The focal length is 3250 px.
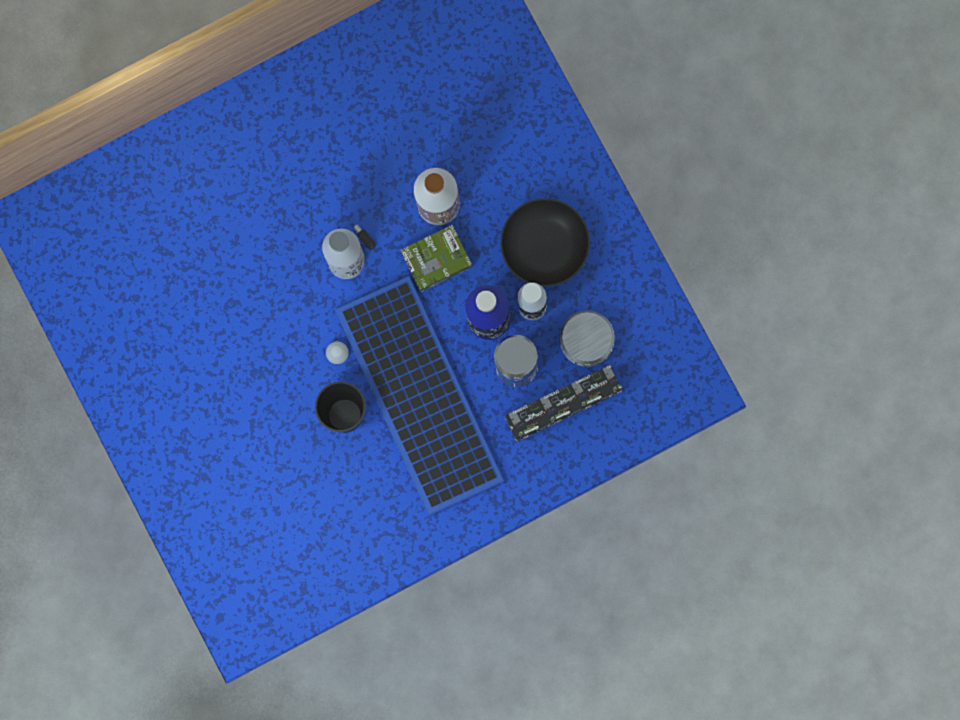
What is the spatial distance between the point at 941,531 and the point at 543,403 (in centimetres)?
102.9

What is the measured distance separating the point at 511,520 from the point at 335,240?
522 millimetres

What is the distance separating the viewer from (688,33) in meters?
5.887

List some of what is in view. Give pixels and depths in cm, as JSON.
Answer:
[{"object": "can", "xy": [587, 338], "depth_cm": 507.0}, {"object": "cup", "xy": [340, 407], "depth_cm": 509.7}]

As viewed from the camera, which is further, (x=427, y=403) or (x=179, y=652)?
(x=179, y=652)

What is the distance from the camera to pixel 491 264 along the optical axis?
16.819 ft

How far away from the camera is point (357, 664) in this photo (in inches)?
226.08

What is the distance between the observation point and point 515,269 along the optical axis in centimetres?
510.1

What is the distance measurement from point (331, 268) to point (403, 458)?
1.041ft

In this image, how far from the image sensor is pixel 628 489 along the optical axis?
577.3 centimetres

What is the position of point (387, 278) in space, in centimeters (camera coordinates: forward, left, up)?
(512.8, 14.6, 12.9)

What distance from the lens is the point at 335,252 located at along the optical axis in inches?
195.98

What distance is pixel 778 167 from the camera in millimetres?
5848

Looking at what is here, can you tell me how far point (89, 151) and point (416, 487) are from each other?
0.750 meters

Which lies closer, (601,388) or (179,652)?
(601,388)

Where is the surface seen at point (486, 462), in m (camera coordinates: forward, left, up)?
(5.066, -0.010, -0.160)

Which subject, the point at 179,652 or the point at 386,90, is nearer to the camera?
the point at 386,90

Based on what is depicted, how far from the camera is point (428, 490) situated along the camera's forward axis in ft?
16.607
